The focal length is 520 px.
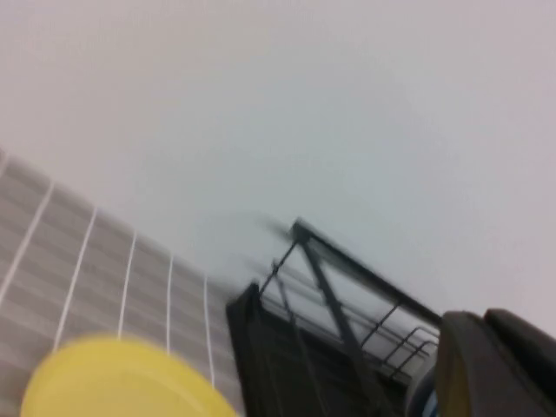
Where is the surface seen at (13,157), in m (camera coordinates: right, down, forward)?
(-0.274, -0.061, 0.554)

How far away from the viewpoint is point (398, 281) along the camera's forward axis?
2.257 feet

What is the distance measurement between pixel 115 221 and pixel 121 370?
213 mm

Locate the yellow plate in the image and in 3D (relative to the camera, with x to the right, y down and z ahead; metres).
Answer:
(122,382), at (-0.124, 0.136, 0.431)

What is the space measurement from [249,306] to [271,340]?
0.161ft

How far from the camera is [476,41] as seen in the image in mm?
558

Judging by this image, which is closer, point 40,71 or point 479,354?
point 479,354

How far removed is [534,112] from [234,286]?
1.341 ft

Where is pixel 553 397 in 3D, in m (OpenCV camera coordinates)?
(0.042, 0.028, 0.080)

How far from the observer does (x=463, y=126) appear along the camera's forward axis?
1.967ft

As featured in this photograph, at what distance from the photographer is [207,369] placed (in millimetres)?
522

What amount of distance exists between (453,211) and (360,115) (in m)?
0.179

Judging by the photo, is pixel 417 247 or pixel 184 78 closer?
pixel 184 78

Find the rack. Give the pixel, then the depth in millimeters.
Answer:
(287,348), 643 millimeters

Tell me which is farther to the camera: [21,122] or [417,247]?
[417,247]

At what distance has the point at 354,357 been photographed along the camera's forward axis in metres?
0.437

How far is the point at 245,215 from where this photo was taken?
24.40 inches

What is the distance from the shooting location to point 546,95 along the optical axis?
597mm

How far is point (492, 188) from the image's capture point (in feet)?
2.102
